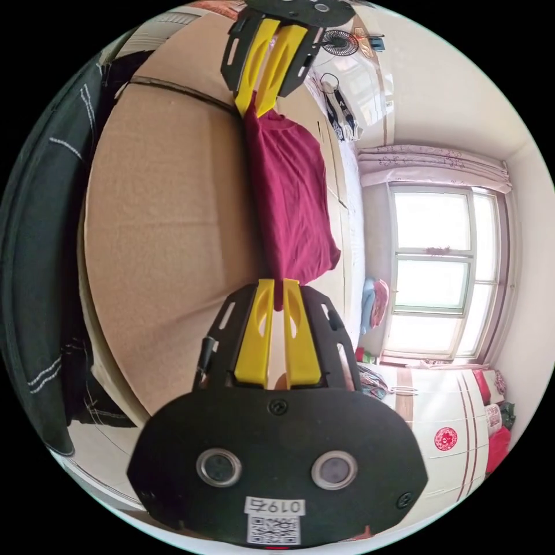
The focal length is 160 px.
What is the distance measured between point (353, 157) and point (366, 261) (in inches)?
66.49

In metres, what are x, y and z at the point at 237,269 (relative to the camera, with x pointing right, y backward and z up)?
(-0.044, -0.173, 0.015)

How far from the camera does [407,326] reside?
2.459 metres

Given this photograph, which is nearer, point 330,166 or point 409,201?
point 330,166

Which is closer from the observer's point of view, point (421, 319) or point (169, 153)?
point (169, 153)

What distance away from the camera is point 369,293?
222.0 cm

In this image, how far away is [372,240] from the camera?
2.472 metres

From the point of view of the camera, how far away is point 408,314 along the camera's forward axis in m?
2.417

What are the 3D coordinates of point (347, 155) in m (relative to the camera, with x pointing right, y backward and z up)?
(0.710, -1.277, 1.312)

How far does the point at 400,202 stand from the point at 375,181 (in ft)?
2.062

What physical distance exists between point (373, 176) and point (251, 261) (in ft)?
9.907

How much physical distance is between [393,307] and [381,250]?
107.9 cm

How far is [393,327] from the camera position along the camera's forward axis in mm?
2605

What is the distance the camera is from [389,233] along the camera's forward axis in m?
2.301

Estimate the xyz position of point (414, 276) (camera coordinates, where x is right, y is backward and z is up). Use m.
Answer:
(2.440, -2.296, 0.114)

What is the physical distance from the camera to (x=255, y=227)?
0.629 feet

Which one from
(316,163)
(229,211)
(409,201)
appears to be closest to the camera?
(229,211)

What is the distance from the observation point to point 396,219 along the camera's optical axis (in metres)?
2.289

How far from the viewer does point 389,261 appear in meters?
2.389

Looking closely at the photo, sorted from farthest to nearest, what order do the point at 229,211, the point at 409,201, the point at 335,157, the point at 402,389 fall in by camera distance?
the point at 409,201, the point at 402,389, the point at 335,157, the point at 229,211

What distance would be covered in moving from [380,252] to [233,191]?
2.943 meters

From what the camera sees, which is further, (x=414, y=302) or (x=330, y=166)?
(x=414, y=302)

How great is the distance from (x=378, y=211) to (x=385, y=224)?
0.811ft
